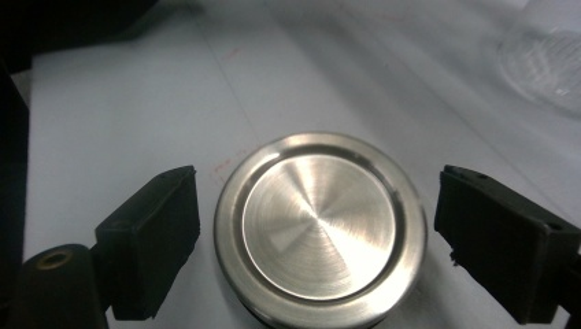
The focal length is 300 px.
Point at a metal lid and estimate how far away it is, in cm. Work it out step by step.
Location: (319, 229)
Edges: (215, 230), (425, 230)
Apparent span = 425 - 215 = 210 px
Actual span ~ 6.9 cm
Distance from the camera = focal length * actual span / apparent span = 300 * 6.9 / 210 = 9.9 cm
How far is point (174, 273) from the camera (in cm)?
7.5
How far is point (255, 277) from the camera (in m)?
0.093
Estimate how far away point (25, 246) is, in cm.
12.2
